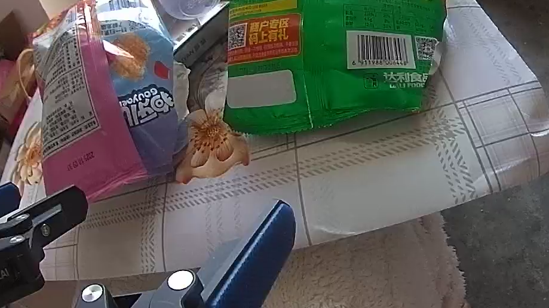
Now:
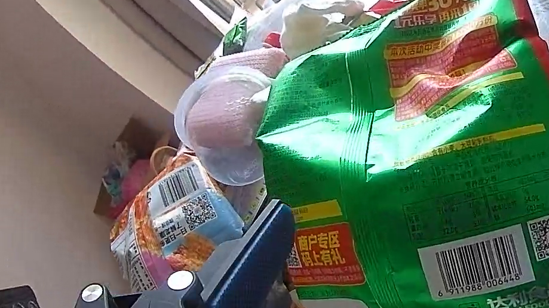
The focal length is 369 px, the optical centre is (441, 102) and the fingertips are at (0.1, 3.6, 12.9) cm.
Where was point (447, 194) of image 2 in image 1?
[372, 6]
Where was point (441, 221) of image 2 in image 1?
[365, 18]
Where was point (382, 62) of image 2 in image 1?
out of view
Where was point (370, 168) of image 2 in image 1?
out of view
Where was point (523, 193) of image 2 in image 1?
[414, 21]
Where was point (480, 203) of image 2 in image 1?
[389, 16]
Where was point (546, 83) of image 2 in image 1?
out of view
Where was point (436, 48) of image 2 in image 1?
out of view
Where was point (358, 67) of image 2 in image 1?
out of view
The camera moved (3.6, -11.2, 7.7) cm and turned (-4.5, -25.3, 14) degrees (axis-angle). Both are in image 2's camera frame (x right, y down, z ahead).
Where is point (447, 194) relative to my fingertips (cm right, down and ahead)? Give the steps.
Same point in image 1: (372, 6)
Lens distortion: small
Corrected for the turn = (372, 6) rotated by (4.5, 25.3, -14) degrees = (511, -26)
Disparity in y = -26 − 194 = -220 px
Pixels from centre = -26 − 102 = -128 px
Depth = (focal length × move down − pixels from centre × move ahead) / disparity = (369 × (-11.2) − (-128) × 7.7) / (-220) = (-4132.8 − (-985.6)) / (-220) = -3147.2 / (-220) = 14.3 cm
Right of the camera ≈ 0.3 cm
Down from the camera ≈ 3.7 cm
From the fingertips = (right, down, depth) − fingertips = (0.3, 3.7, 14.3) − (0.1, 3.6, 12.9) = (0.2, 0.1, 1.4) cm
Is that point where the fingertips would close? maybe
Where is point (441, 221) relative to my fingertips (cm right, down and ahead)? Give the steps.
Same point in image 1: (365, 18)
Lens distortion: small
Corrected for the turn = (365, 18) rotated by (4.5, 25.3, -14) degrees = (507, -12)
Disparity in y = -12 − 221 = -233 px
Pixels from centre = -12 − 102 = -114 px
Depth = (focal length × move down − pixels from centre × move ahead) / disparity = (369 × (-11.2) − (-114) × 7.7) / (-233) = (-4132.8 − (-877.8)) / (-233) = -3255 / (-233) = 14.0 cm
Right of the camera ≈ 0.0 cm
Down from the camera ≈ 4.7 cm
From the fingertips = (right, down, depth) − fingertips = (0.0, 4.7, 14.0) − (0.1, 3.6, 12.9) = (-0.1, 1.1, 1.1) cm
Is that point where the fingertips would close? maybe
